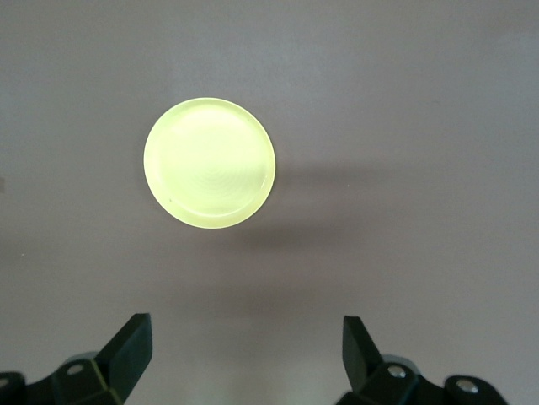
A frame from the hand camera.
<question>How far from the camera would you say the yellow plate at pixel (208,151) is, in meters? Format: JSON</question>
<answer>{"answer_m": 0.472}</answer>
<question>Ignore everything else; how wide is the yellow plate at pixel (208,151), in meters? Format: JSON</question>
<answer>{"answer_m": 0.189}</answer>
